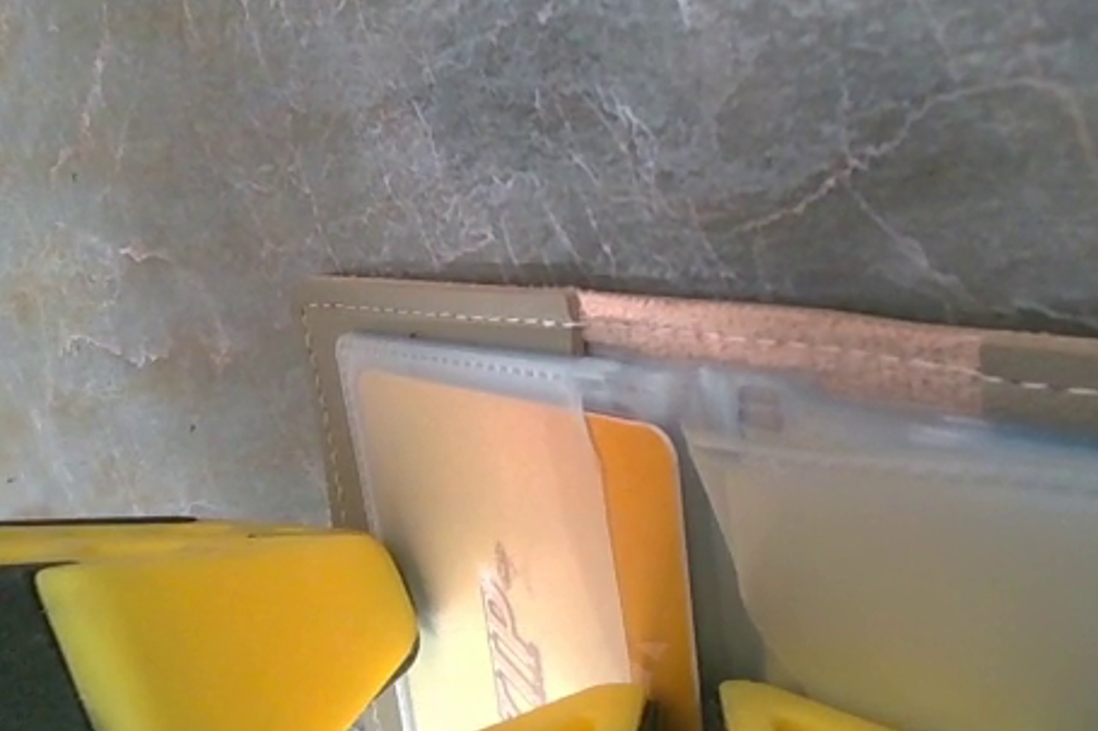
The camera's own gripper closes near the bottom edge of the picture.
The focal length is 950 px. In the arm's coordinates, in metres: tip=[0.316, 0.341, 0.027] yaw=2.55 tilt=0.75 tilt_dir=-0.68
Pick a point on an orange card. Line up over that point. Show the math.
Orange card: at (643, 570)
Where the gripper would land: (684, 723)
Error right in the picture ≈ -0.006 m
Error up in the picture ≈ 0.016 m
Picture right, in the arm's axes = (cos(yaw), sin(yaw)) = (cos(2.55), sin(2.55)) = (-0.830, 0.558)
Picture up, in the arm's axes = (-sin(yaw), cos(yaw)) = (-0.558, -0.830)
Move = error right × picture right + error up × picture up = -0.006 × (-0.830, 0.558) + 0.016 × (-0.558, -0.830) = (-0.004, -0.017) m
Target = tip + move = (0.316, 0.341) + (-0.004, -0.017) = (0.312, 0.324) m
Distance to move = √((-0.004)² + (-0.017)²) = 0.017 m
Lined up already (within 0.02 m)? 0.017 < 0.02, so yes
